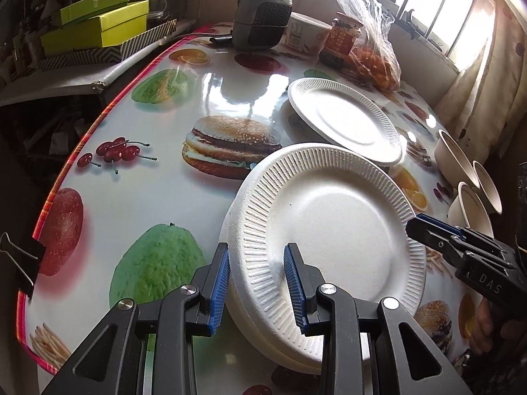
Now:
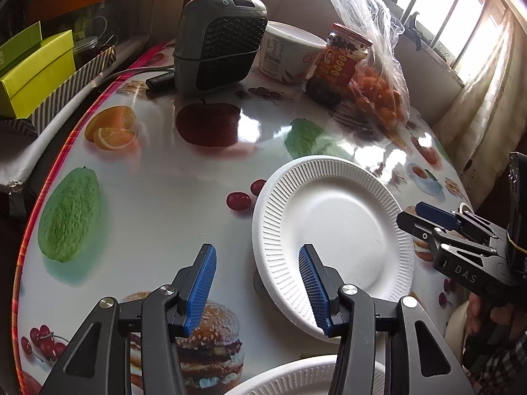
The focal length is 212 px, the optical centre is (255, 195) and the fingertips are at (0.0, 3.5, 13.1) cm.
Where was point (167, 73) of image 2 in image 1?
[224, 37]
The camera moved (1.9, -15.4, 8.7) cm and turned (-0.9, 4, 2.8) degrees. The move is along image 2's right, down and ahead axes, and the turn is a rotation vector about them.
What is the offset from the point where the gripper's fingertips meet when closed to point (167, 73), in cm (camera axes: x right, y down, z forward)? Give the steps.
In image 1: (224, 37)
Lens distortion: too large to triangulate
Depth by eye ≈ 23.5 cm
Right of the camera ≈ -11.9 cm
Down from the camera ≈ -16.6 cm
Offset = (right, down, depth) - fingertips = (-11.9, -16.6, 23.5) - (0.0, 3.5, 13.1) = (-11.9, -20.1, 10.4) cm
If I closed now, would that point be between the fingertips? no
